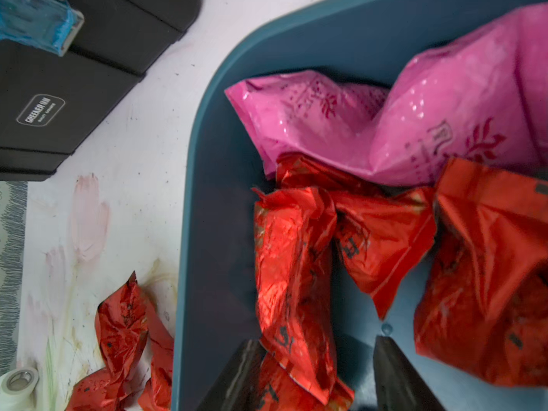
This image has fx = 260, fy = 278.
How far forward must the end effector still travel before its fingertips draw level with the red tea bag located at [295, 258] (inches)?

Approximately 1.2 in.

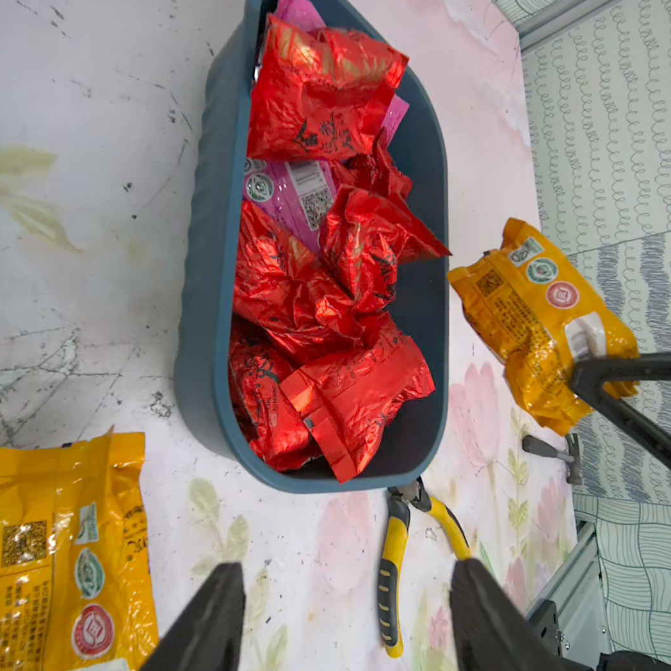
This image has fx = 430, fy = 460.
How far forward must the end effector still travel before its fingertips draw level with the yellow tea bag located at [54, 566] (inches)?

Approximately 1.5 in.

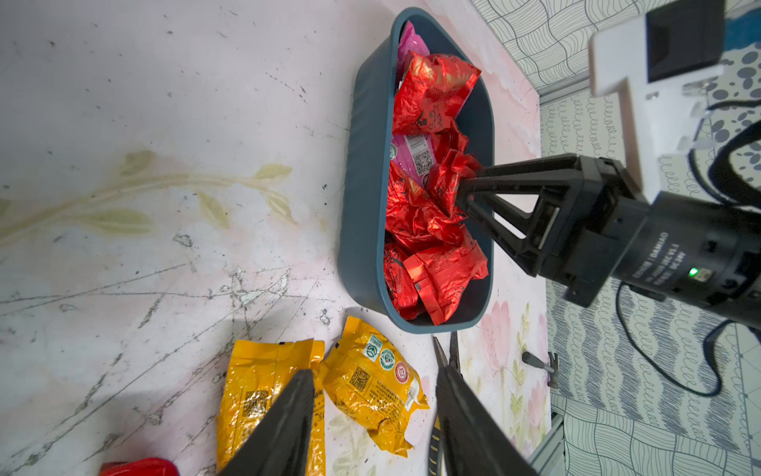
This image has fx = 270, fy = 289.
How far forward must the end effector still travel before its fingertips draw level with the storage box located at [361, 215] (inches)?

Approximately 4.7 in.

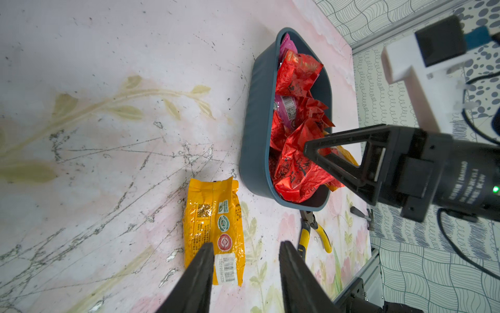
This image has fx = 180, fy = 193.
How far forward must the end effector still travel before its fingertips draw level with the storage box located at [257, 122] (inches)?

Approximately 6.3 in.

